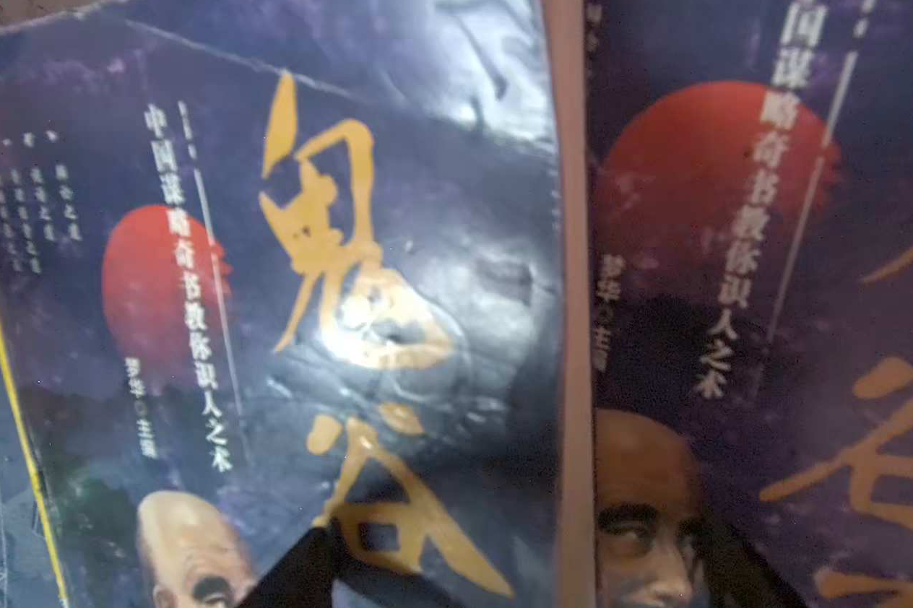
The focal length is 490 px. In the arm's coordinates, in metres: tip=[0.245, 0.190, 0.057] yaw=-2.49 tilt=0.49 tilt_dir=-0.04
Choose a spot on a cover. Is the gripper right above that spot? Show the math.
Cover: at (261, 150)
Where the gripper would land: (510, 555)
Error right in the image: about -0.037 m
Error up in the image: about 0.071 m
Image right, in the arm's axes = (cos(yaw), sin(yaw)) = (cos(-2.49), sin(-2.49)) = (-0.795, -0.606)
Image up, in the arm's axes = (-sin(yaw), cos(yaw)) = (0.606, -0.795)
Move = error right * image right + error up * image up = -0.037 * (-0.795, -0.606) + 0.071 * (0.606, -0.795) = (0.072, -0.034) m
New position = tip + move = (0.245, 0.190) + (0.072, -0.034) = (0.317, 0.156) m
Distance to move = sqrt(0.072^2 + (-0.034)^2) = 0.080 m
Lined up (within 0.02 m)? 0.080 >= 0.02, so no
